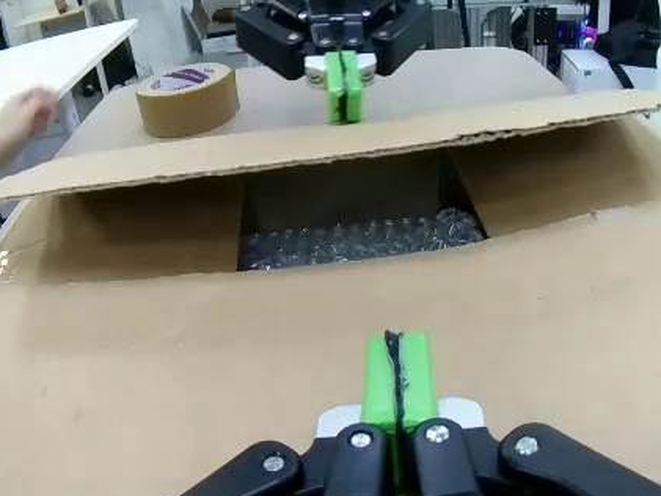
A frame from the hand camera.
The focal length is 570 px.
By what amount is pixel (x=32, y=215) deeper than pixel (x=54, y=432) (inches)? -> About 4.2 inches
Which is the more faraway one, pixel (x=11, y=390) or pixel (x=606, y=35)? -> Pixel (x=606, y=35)
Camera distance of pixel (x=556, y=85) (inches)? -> About 24.3 inches
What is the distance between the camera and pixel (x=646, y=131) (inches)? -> About 11.3 inches
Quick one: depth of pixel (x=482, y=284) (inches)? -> About 8.0 inches
